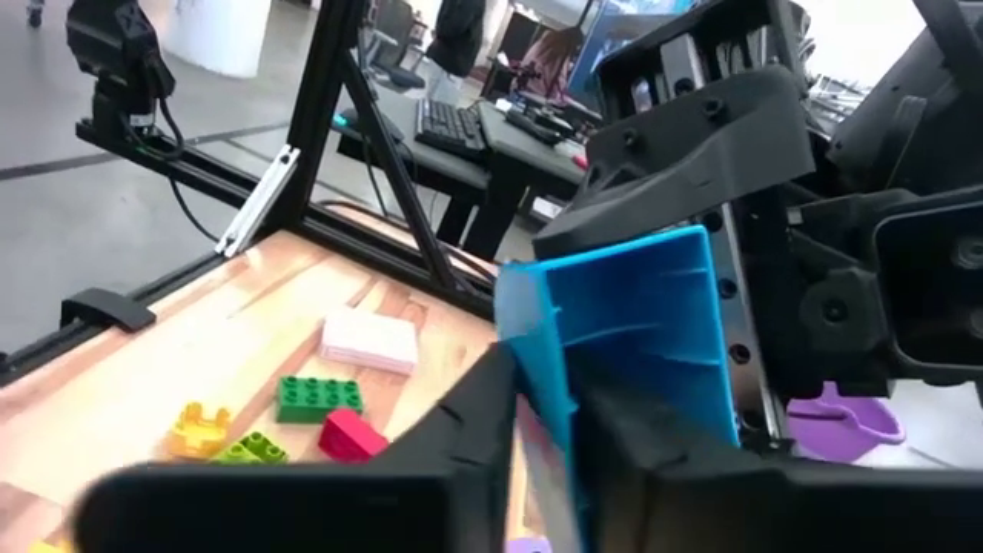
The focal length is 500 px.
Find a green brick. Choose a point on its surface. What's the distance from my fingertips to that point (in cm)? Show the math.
Where the fingertips would meet: pixel (540, 362), depth ≈ 10.9 cm
Green brick: pixel (320, 398), depth ≈ 39.5 cm
Ahead = object depth - fingertip depth = 39.5 - 10.9 = 28.6 cm
Right of the fingertips ≈ -14.6 cm
Down from the fingertips ≈ 7.7 cm
Distance = sqrt(ahead^2 + right^2 + down^2) = sqrt(28.6^2 + (-14.6)^2 + 7.7^2) = 33.0 cm
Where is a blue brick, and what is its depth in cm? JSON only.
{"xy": [630, 338], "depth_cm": 11.0}
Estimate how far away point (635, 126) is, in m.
0.151
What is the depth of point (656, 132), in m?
0.147
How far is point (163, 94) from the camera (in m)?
0.642
